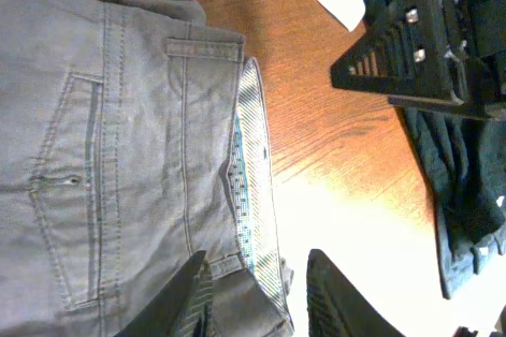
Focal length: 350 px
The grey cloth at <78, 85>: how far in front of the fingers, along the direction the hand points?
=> Around 13.3 cm
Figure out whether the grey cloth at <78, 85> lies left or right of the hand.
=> Left
